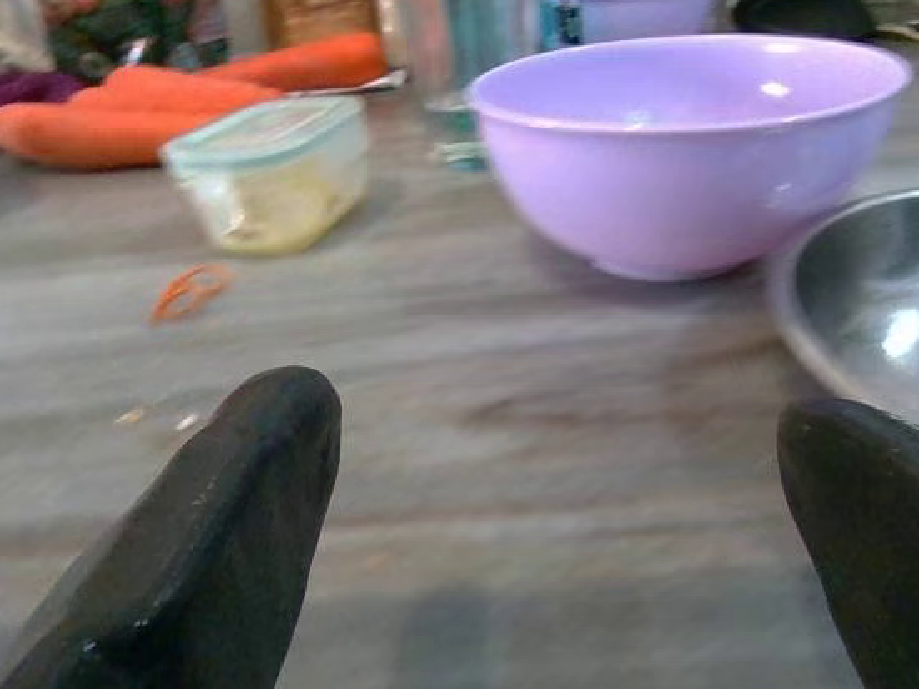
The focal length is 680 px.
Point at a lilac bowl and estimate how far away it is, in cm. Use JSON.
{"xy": [689, 144], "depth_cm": 17.3}
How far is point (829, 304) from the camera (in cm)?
18.5
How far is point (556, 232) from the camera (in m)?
0.221
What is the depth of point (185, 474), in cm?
6.9
